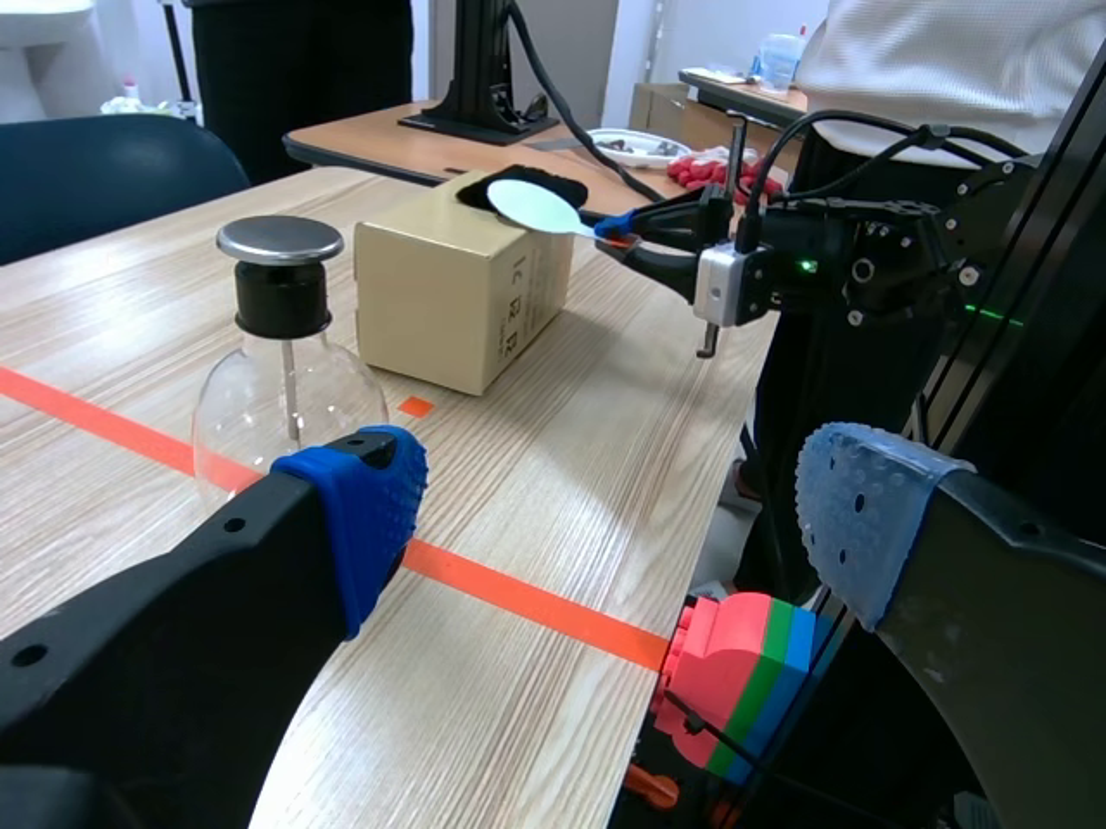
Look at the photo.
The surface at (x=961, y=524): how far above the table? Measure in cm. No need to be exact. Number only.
21

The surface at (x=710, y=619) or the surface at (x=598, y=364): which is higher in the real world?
surface at (x=710, y=619)

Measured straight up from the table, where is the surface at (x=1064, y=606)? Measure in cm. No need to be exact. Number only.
22

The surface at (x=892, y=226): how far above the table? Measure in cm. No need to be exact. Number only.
15

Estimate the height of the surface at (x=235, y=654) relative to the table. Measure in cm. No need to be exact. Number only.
19

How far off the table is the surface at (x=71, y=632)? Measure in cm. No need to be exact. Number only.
21

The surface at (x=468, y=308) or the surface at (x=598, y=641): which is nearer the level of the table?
surface at (x=598, y=641)

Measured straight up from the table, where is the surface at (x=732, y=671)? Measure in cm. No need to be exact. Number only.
3

